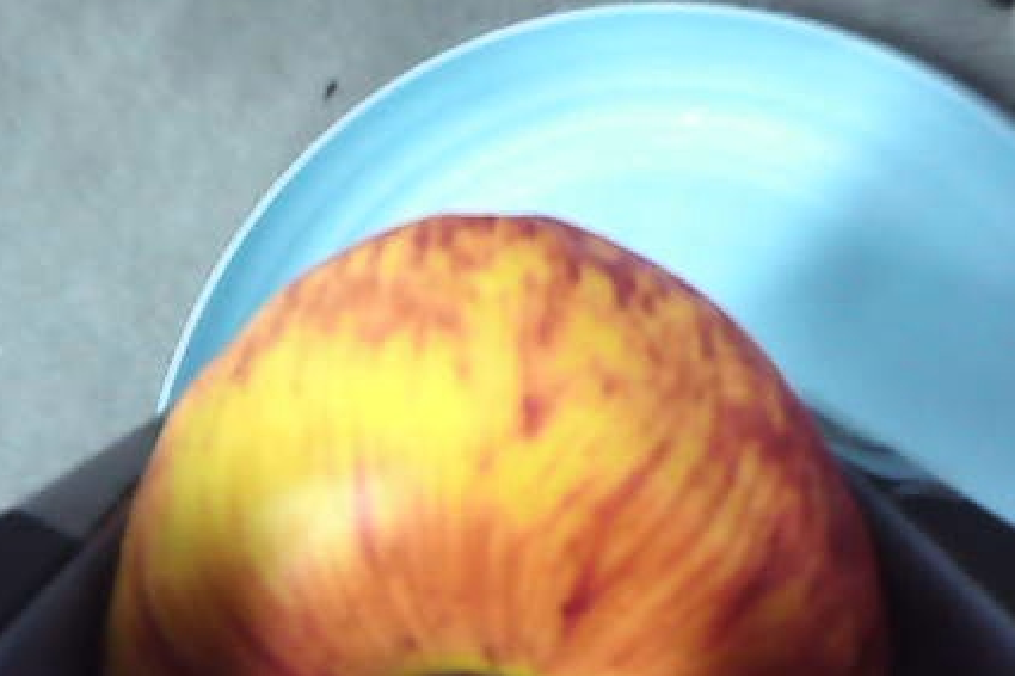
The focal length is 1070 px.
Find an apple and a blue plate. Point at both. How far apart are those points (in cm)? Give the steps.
Apple: at (493, 495), depth ~ 7.5 cm
Blue plate: at (865, 232), depth ~ 20.9 cm
Difference in the image plane ~ 7.3 cm
Depth difference = 20.9 - 7.5 = 13.4 cm
Straight-line distance = sqrt(difference in the image plane**2 + depth difference**2) = sqrt(7.3**2 + 13.4**2) = 15.3 cm
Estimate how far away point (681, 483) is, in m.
0.078
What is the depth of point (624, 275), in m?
0.087
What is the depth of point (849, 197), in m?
0.211
